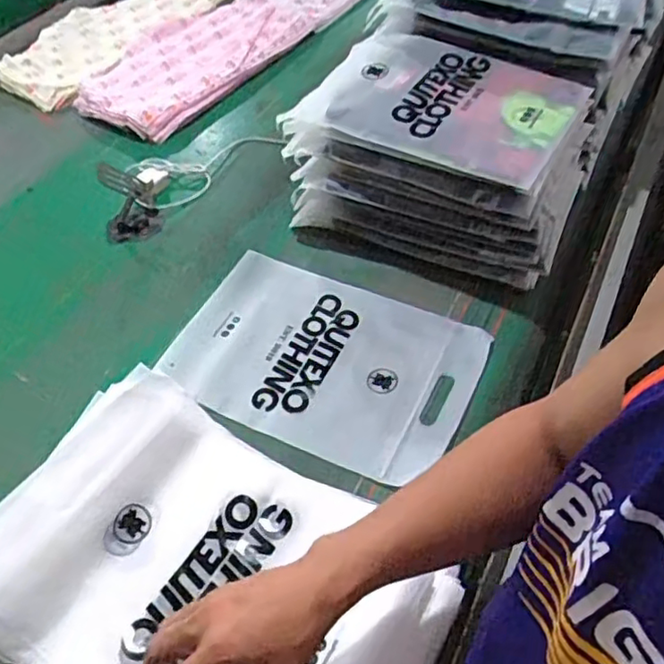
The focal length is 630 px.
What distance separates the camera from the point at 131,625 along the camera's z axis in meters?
0.56

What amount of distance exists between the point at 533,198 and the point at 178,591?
55.9 centimetres

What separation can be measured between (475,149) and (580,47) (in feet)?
1.03

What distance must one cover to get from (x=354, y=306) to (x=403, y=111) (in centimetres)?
25.2

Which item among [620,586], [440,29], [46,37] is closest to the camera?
[620,586]

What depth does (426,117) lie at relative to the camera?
2.597ft

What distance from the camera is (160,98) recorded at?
112.9 cm

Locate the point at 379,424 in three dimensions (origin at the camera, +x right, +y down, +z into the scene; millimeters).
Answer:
(54, 105, 714)

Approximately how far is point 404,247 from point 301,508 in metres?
0.40

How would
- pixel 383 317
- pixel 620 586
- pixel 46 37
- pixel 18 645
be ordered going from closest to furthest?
pixel 620 586 < pixel 18 645 < pixel 383 317 < pixel 46 37

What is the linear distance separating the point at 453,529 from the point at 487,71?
63.8 centimetres

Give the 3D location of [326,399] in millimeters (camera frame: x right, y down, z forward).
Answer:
(-7, 79, 741)

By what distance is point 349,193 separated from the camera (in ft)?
2.76

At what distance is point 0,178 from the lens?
1.04 m

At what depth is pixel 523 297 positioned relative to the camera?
0.83 metres

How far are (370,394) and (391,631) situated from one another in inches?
10.54

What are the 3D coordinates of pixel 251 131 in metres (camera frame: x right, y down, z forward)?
(-0.140, -0.345, 1.093)

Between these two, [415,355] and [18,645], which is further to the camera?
[415,355]

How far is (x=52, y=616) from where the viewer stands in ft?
1.80

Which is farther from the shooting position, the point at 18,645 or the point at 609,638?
the point at 18,645

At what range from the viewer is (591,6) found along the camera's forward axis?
3.003 ft

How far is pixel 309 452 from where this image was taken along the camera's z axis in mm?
691

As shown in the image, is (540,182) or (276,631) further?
(540,182)
